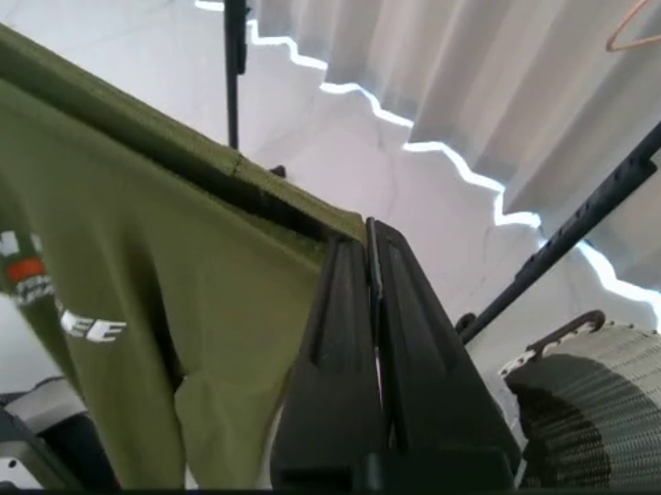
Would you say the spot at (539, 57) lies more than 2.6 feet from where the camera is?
Yes
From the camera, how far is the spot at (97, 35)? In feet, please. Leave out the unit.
5.4
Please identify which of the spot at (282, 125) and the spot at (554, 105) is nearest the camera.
spot at (554, 105)
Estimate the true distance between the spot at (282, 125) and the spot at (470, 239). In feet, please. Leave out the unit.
2.4
